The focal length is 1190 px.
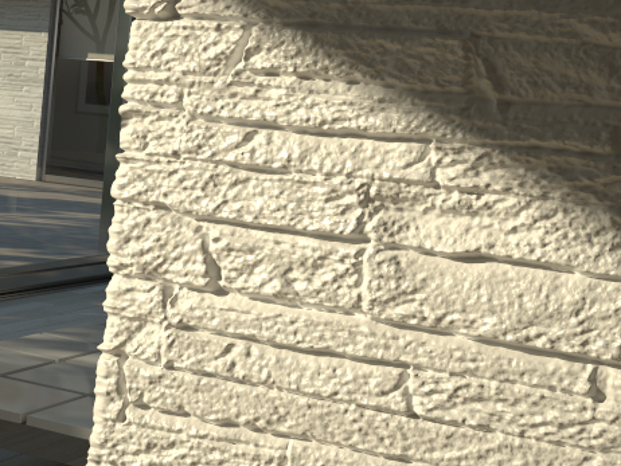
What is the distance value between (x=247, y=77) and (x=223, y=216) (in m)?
0.13

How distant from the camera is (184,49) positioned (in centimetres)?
111

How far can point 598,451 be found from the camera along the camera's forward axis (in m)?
0.98

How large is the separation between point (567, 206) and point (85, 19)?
6452 millimetres

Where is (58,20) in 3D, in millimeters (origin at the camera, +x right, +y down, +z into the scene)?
(-1480, -1245, 6858)

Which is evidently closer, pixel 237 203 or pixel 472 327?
pixel 472 327

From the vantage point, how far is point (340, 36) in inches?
41.0

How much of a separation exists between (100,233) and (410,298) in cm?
670

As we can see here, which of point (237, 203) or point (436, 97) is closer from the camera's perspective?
point (436, 97)

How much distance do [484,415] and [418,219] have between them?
6.8 inches

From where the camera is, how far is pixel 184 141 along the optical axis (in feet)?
3.63

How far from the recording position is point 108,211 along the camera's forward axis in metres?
7.63

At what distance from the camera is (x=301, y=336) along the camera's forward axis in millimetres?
1073

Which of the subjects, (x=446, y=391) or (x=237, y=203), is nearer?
(x=446, y=391)

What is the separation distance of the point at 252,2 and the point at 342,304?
0.94 feet

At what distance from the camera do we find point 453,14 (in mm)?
1008

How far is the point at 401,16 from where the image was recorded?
3.37 feet

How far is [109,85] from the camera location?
294 inches

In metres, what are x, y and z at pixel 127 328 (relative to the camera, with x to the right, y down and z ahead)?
(-0.18, 0.09, 1.15)

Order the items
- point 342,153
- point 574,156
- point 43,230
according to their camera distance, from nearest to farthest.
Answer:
point 574,156
point 342,153
point 43,230

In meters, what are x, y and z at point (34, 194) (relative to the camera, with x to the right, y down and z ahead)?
(-1.61, -0.23, 6.87)

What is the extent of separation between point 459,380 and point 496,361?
0.04 meters

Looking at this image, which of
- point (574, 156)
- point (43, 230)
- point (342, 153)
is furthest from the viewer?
point (43, 230)
